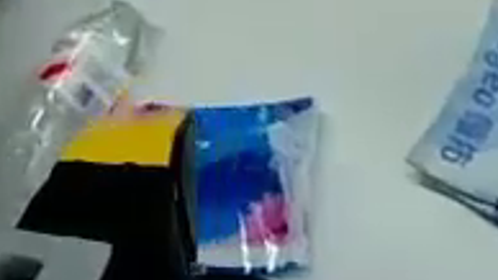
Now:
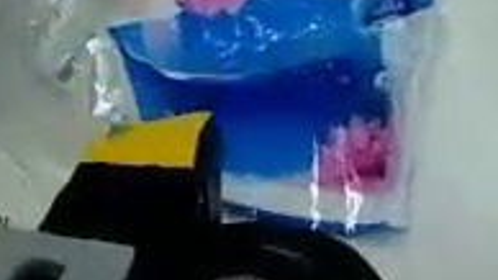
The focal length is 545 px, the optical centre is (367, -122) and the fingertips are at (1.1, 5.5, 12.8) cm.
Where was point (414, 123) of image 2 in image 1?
[306, 192]
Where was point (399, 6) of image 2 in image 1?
[289, 111]
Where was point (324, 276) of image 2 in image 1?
out of view
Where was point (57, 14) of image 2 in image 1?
[39, 141]
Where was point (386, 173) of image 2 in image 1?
[289, 229]
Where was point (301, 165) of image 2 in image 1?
[232, 231]
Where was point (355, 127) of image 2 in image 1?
[266, 200]
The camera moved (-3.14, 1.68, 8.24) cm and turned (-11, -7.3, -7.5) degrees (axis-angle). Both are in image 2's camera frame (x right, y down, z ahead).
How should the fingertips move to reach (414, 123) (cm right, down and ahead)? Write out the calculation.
Match in image 1: (306, 192)
Lens distortion: too large to triangulate
Depth by eye ≈ 18.6 cm
Right of the camera ≈ 1.7 cm
Down from the camera ≈ 9.1 cm
Offset = (right, down, depth) - fingertips = (1.7, 9.1, 18.6) - (1.1, 5.5, 12.8) = (0.6, 3.6, 5.8) cm
Between the fingers? no
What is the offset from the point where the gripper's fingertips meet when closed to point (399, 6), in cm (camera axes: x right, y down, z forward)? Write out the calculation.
Match in image 1: (289, 111)
Lens distortion: too large to triangulate
Depth by eye ≈ 22.3 cm
Right of the camera = (x - centre x) * depth / focal length = (399 - 367) * 22.3 / 545 = 1.3 cm
Down from the camera = (y - centre y) * depth / focal length = (6 - (-122)) * 22.3 / 545 = 5.2 cm
Offset = (right, down, depth) - fingertips = (1.3, 5.2, 22.3) - (1.1, 5.5, 12.8) = (0.2, -0.3, 9.5) cm
Between the fingers? no
